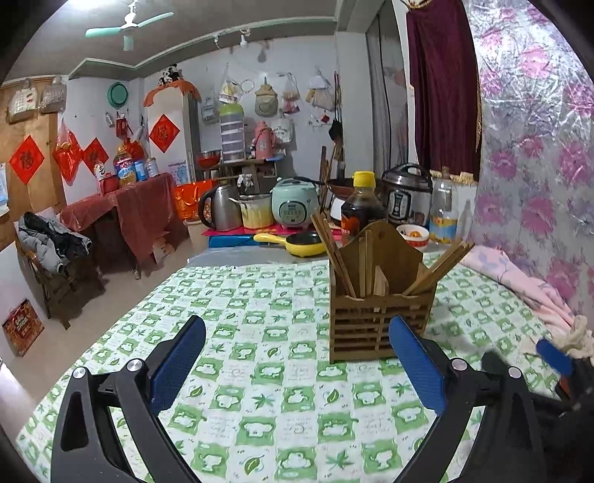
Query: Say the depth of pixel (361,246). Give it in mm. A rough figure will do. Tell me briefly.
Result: Roughly 312 mm from the viewpoint.
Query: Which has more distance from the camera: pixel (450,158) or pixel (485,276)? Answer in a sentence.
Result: Pixel (450,158) is the farther one.
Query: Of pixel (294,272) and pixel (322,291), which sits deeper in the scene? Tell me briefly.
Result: Pixel (294,272), I'd say.
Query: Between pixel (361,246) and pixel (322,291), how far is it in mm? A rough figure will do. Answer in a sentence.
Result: My estimate is 226 mm.
